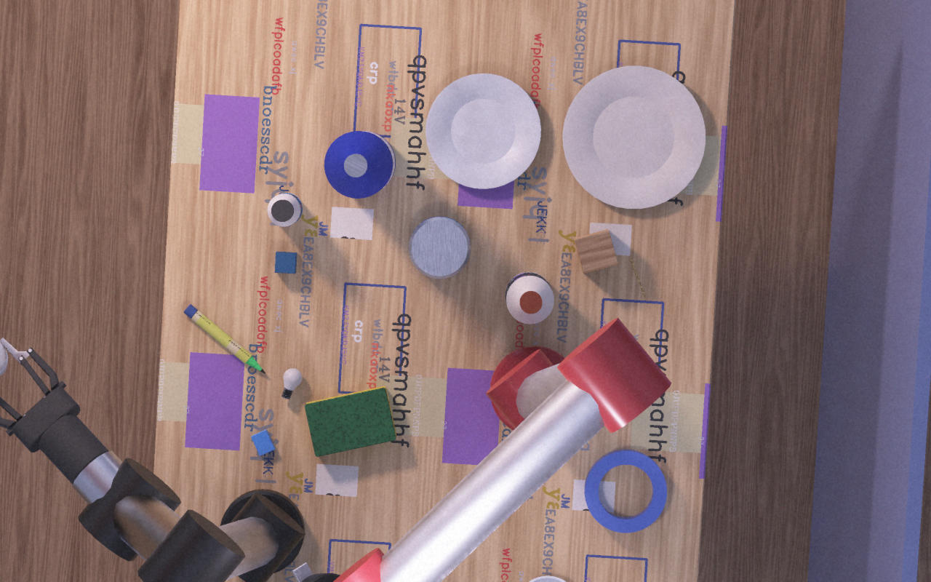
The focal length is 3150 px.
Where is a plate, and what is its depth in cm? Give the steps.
Position in the image: (483, 131)
Edge pixels: (457, 79), (509, 182)
Apparent size = √((509 − 457)² + (182 − 79)²) = 115 px
Physical size ≈ 15.8 cm
Depth = focal length × physical size / apparent size = 3150 × 15.8 / 115 = 432.8 cm
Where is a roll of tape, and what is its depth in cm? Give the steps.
Position in the image: (636, 519)
Edge pixels: (625, 449), (625, 532)
Apparent size = 532 − 449 = 83 px
Physical size ≈ 11.5 cm
Depth = focal length × physical size / apparent size = 3150 × 11.5 / 83 = 436.4 cm
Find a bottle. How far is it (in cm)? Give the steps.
Position in the image: (359, 164)
Edge pixels: (324, 164), (395, 164)
Apparent size = 395 − 324 = 71 px
Physical size ≈ 9.2 cm
Depth = focal length × physical size / apparent size = 3150 × 9.2 / 71 = 408.2 cm
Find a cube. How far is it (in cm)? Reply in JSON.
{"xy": [286, 262], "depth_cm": 431.4}
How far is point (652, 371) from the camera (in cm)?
371.5
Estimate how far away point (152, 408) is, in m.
5.279
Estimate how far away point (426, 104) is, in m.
4.330
